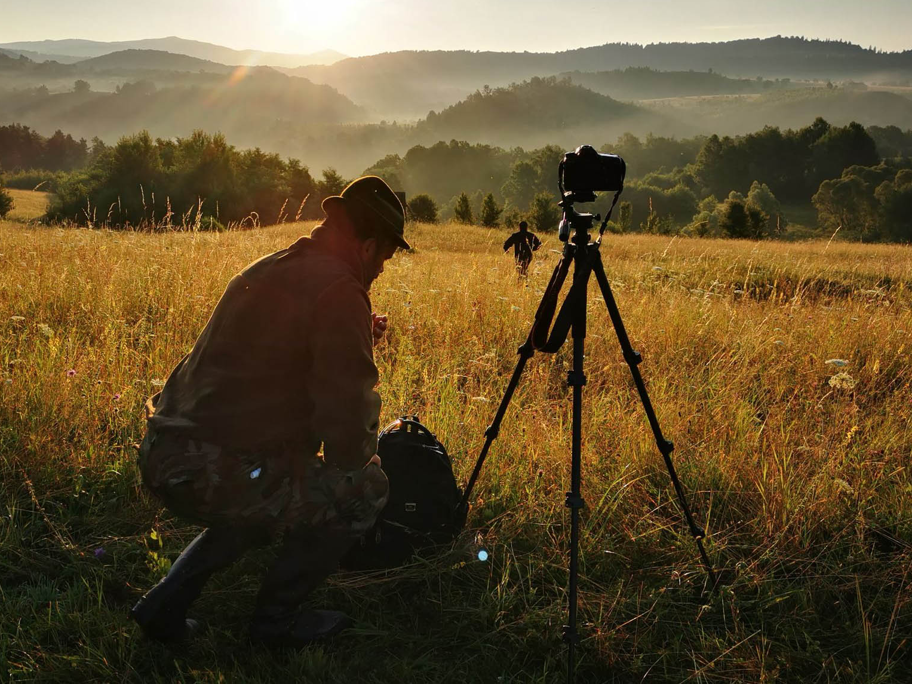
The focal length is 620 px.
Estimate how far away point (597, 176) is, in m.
2.73
